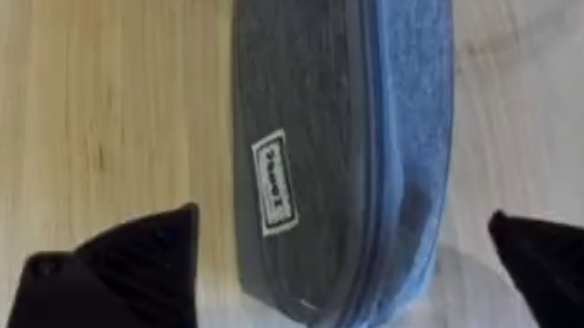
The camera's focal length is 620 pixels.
Question: Between the bag near 347,85 and the surface at 52,85, what's the distance? Answer in m. Format: JSON
Answer: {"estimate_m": 0.163}

Question: Between the surface at 152,31 and the small white label near 272,188, what's the distance? Answer in m. Format: JSON
Answer: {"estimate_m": 0.122}

Question: Between the surface at 81,323 and the surface at 275,86, what's the distance? Answer in m. Format: JSON
Answer: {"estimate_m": 0.137}

